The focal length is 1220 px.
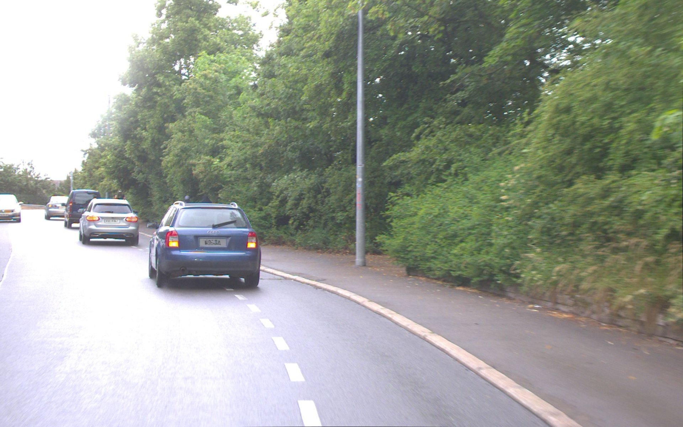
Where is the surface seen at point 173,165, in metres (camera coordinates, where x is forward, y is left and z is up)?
(54.83, 7.46, 1.93)

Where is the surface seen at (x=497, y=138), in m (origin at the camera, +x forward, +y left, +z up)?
(22.39, -2.90, 1.30)

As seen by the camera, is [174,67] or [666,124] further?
[174,67]

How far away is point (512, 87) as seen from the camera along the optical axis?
82.0 feet

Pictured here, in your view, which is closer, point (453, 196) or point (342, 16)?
point (453, 196)

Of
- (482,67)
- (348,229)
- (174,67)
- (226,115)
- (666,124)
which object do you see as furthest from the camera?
(174,67)

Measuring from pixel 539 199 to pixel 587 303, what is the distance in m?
2.16

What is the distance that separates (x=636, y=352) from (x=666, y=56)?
4.03 m

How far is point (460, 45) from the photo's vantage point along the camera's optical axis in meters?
28.7

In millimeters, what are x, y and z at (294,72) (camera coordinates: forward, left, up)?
(33545, 1246, 3744)

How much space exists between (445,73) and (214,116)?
16443 mm

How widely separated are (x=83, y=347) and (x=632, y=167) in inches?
244

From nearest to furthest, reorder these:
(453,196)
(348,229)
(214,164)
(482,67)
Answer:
(453,196) < (482,67) < (348,229) < (214,164)

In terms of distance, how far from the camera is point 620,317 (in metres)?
13.4

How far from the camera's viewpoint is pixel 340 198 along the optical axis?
35.7m

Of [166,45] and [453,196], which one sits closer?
[453,196]

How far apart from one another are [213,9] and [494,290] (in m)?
36.3

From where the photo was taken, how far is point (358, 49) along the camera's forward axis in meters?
29.0

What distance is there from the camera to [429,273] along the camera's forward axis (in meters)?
22.5

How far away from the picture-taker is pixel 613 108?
1384 centimetres

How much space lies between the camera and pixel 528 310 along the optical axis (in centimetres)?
1570

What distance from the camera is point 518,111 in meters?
25.4

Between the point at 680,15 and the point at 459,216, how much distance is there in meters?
5.59
